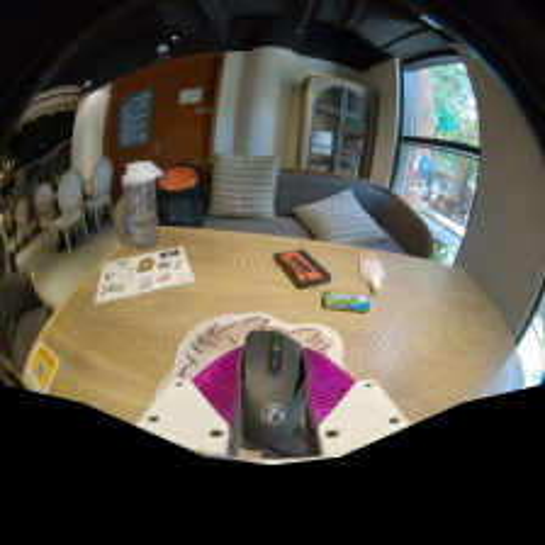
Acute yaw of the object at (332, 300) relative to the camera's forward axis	85 degrees
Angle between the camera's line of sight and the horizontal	33 degrees
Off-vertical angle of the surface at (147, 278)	90 degrees
